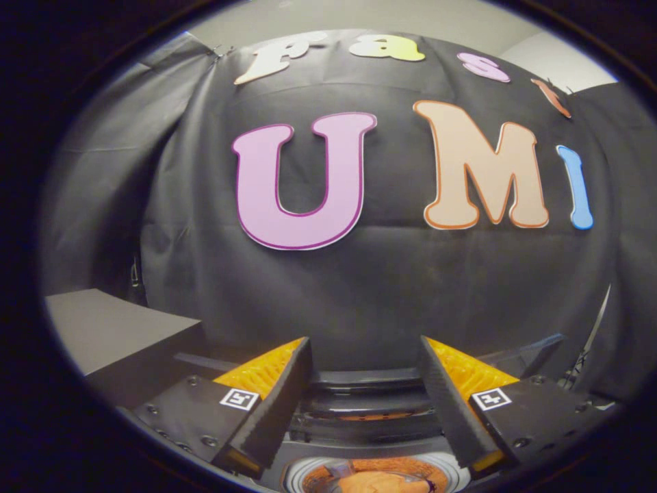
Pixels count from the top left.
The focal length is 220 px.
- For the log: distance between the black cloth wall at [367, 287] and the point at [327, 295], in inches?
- 3.0in
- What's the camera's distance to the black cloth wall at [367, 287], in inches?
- 15.2in
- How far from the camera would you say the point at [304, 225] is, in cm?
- 39.3cm
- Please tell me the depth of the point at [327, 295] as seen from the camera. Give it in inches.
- 15.9in
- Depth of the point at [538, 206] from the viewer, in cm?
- 31.3cm
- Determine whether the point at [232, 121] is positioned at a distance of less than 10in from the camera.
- no
